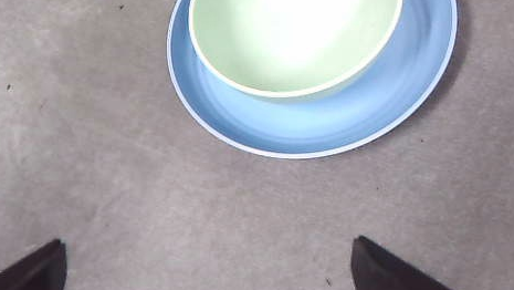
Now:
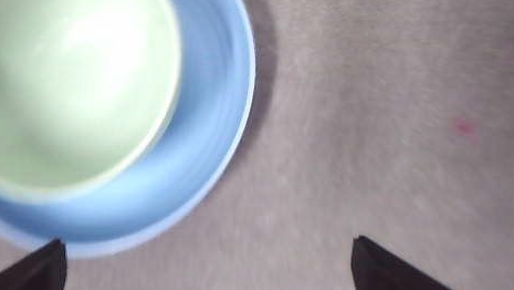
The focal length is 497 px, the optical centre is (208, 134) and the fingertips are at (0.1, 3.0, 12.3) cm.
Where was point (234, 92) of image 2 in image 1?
[423, 68]
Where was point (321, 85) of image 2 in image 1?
[504, 80]
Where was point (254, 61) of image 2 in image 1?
[452, 43]
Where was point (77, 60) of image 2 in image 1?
[286, 15]
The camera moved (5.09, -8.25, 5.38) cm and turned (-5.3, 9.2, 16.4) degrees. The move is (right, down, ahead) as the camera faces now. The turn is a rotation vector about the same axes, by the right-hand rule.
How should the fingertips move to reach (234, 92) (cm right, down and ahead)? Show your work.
Match in image 1: (423, 68)
Lens distortion: small
Corrected for the turn = (423, 68) rotated by (5.3, -9.2, -16.4) degrees = (306, -20)
Disparity in y = -20 - 92 = -112 px
Pixels from centre = -20 - 134 = -154 px
Depth = (focal length · move down - pixels from centre · move ahead) / disparity = (497 · (-8.25) - (-154) · 5.38) / (-112) = (-4100.25 - (-828.52)) / (-112) = -3271.73 / (-112) = 29.2 cm
Right of the camera = (x - centre x) · depth / focal length = (234 - 208) · 29.2 / 497 = 1.5 cm
Down from the camera = (y - centre y) · depth / focal length = (92 - 134) · 29.2 / 497 = -2.5 cm
Offset = (right, down, depth) - fingertips = (1.5, -2.5, 29.2) - (0.1, 3.0, 12.3) = (1.4, -5.5, 16.9) cm
If I closed now, would that point be between the fingertips? no
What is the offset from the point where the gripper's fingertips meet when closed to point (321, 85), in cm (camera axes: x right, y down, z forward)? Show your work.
Match in image 1: (504, 80)
Lens distortion: small
Corrected for the turn = (504, 80) rotated by (5.3, -9.2, -16.4) degrees = (379, -27)
Disparity in y = -27 - 85 = -112 px
Pixels from centre = -27 - 134 = -161 px
Depth = (focal length · move down - pixels from centre · move ahead) / disparity = (497 · (-8.25) - (-161) · 5.38) / (-112) = (-4100.25 - (-866.18)) / (-112) = -3234.07 / (-112) = 28.9 cm
Right of the camera = (x - centre x) · depth / focal length = (321 - 208) · 28.9 / 497 = 6.6 cm
Down from the camera = (y - centre y) · depth / focal length = (85 - 134) · 28.9 / 497 = -2.8 cm
Offset = (right, down, depth) - fingertips = (6.6, -2.8, 28.9) - (0.1, 3.0, 12.3) = (6.5, -5.8, 16.6) cm
If I closed now, would that point be between the fingertips? no
